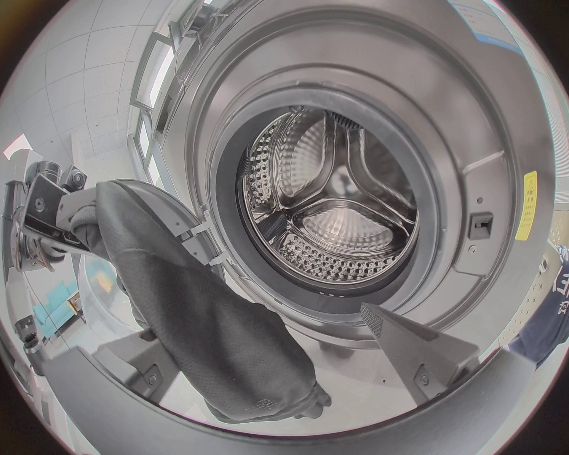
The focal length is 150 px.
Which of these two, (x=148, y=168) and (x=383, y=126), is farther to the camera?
(x=148, y=168)

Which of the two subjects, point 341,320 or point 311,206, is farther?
point 311,206

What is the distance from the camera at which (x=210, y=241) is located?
1.007ft

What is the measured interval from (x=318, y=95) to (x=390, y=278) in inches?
9.21

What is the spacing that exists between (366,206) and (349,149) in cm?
15.5

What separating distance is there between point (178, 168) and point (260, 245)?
0.25m

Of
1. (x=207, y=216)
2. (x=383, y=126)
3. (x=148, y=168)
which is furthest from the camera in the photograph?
(x=148, y=168)

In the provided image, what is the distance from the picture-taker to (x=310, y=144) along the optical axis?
16.43 inches

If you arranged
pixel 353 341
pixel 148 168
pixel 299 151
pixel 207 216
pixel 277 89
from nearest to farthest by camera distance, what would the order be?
1. pixel 277 89
2. pixel 353 341
3. pixel 207 216
4. pixel 299 151
5. pixel 148 168

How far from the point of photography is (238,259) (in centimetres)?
30.2

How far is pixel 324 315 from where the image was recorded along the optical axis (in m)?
0.23

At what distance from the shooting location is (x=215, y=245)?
0.32m

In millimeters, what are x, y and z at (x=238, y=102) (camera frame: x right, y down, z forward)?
(-52, -138, 140)

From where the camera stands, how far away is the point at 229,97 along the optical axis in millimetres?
142

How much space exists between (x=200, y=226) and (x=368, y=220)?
0.42 meters

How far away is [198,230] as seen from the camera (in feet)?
0.93

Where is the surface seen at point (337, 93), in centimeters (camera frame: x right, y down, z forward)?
(3.9, -9.8, 8.8)

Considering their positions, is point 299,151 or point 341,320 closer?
point 341,320

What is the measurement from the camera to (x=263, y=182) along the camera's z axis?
502 mm

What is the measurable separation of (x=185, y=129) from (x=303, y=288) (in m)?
0.37

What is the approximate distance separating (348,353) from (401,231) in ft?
1.05

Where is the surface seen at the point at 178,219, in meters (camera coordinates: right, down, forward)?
(-0.205, -0.013, 0.261)

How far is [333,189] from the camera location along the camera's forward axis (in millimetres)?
420
